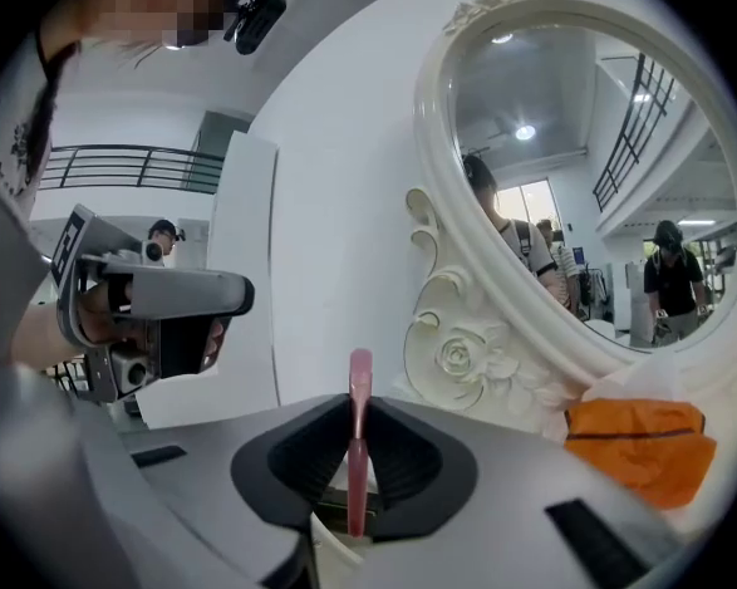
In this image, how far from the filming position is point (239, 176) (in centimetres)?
69.8

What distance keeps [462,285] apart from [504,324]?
64 mm

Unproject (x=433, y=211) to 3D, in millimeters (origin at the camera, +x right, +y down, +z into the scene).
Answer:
(86, -109, 232)

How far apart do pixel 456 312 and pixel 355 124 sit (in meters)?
0.512

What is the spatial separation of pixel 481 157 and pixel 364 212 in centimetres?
23.3

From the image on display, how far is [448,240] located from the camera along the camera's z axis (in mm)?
222

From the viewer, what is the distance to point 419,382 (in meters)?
0.252

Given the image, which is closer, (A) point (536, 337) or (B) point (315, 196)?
(A) point (536, 337)

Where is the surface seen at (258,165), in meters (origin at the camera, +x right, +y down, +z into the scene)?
(-0.545, -0.648, 0.759)

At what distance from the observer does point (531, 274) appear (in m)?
0.158

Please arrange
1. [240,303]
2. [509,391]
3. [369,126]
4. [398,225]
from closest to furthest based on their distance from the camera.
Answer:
[240,303]
[509,391]
[398,225]
[369,126]

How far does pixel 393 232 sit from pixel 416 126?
0.179 meters

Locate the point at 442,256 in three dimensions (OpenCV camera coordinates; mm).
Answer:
(94, -48, 230)

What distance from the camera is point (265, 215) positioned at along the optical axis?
789 mm

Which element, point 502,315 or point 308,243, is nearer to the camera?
point 502,315

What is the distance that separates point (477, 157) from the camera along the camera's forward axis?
0.206 meters

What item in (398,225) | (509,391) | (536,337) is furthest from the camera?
(398,225)

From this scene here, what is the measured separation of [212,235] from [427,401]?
90.6 centimetres

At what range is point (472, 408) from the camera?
19.9 cm

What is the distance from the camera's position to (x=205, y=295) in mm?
85

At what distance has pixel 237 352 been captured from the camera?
26.47 inches

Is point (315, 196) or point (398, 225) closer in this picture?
point (398, 225)

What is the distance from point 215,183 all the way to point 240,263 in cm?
332.0
